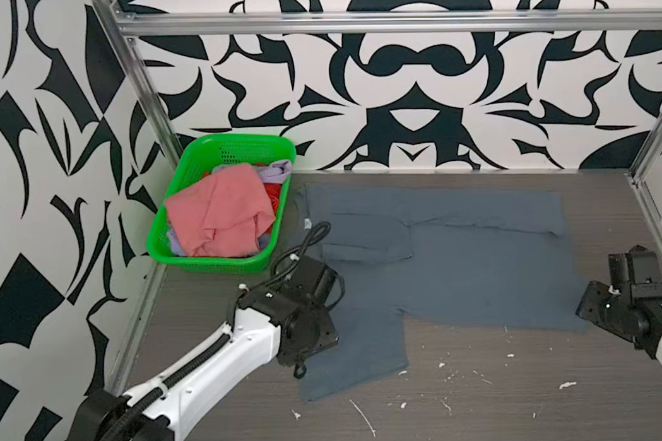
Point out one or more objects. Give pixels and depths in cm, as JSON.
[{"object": "aluminium frame corner post", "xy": [650, 152], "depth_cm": 120.2}]
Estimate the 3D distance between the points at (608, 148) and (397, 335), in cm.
73.4
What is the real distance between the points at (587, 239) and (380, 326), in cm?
53.0
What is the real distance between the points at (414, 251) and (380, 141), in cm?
31.5
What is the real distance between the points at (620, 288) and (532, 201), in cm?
51.5
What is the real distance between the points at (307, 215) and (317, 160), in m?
0.194
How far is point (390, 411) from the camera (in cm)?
86.2
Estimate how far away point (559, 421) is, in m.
0.846
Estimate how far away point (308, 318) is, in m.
0.651
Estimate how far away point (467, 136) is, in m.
1.202
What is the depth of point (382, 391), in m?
0.881
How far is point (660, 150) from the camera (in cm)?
118.9
